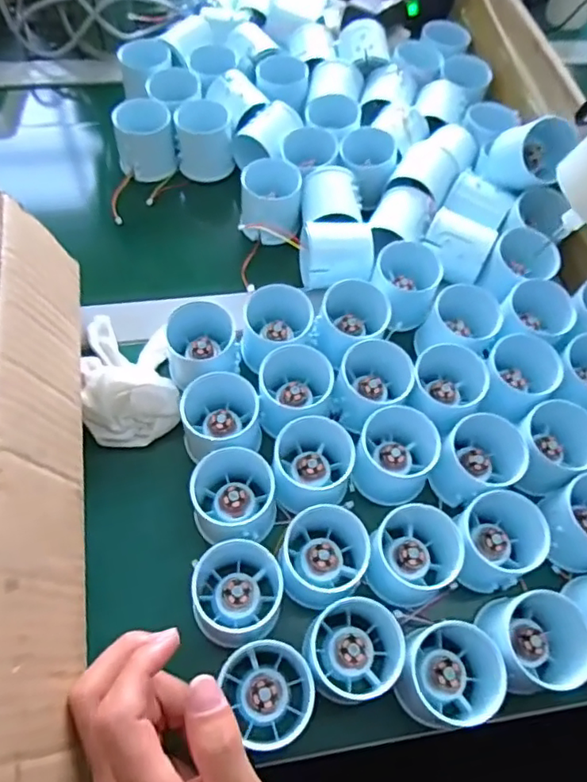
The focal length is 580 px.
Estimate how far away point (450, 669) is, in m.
0.313
